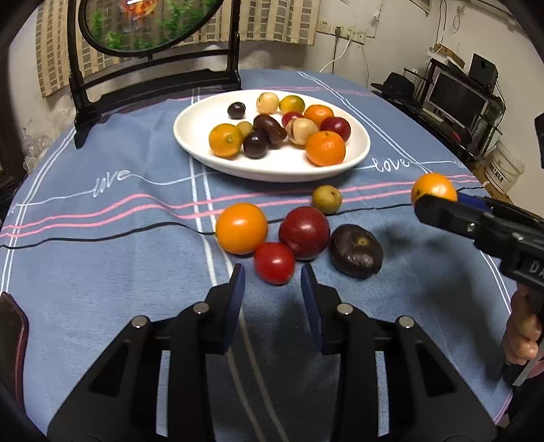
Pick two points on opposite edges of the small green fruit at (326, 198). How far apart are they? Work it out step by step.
Actual size: about 2.7 cm
Edges: (314, 190), (339, 207)
Size in the image = sqrt((339 - 314)^2 + (207 - 190)^2) = 30 px
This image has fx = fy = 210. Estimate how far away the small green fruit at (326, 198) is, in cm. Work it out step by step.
Distance from the camera = focal length * actual size / size in the image = 210 * 2.7 / 30 = 18.9 cm
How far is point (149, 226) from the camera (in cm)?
15.3
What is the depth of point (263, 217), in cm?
14.9
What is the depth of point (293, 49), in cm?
83.5
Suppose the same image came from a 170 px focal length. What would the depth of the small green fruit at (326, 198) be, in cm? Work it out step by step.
Distance from the camera = focal length * actual size / size in the image = 170 * 2.7 / 30 = 15.3 cm
